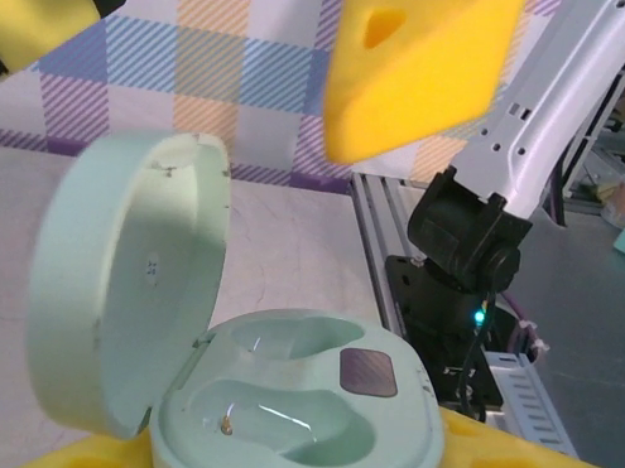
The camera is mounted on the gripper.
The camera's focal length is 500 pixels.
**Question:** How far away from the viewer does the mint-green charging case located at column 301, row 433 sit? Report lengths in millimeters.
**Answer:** 74 millimeters.

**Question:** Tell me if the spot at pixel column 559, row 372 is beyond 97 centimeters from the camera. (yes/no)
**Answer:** No.

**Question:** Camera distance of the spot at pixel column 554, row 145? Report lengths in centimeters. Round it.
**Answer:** I'd say 36 centimeters.

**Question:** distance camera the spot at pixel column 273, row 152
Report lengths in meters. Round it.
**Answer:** About 0.72 meters.

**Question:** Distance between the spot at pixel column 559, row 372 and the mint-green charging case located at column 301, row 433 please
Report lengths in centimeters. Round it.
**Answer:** Just about 46 centimeters.

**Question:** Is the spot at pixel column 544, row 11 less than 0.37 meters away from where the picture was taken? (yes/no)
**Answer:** No.

